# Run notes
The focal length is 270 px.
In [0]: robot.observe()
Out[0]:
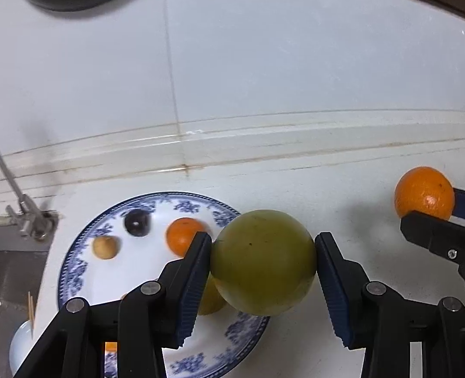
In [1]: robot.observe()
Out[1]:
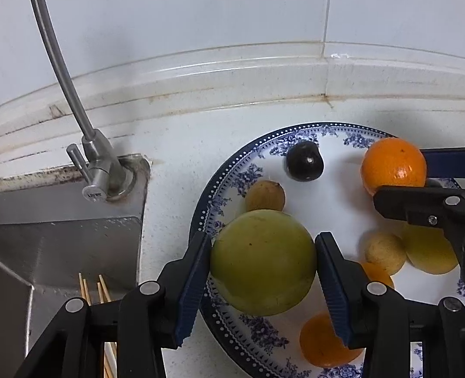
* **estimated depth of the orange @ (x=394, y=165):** 0.121 m
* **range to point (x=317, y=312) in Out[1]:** 0.136 m
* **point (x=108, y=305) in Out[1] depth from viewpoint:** 0.078 m
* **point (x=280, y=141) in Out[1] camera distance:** 0.213 m
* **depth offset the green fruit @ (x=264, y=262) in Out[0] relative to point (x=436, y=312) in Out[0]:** 0.038 m
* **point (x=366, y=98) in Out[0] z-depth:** 0.342 m
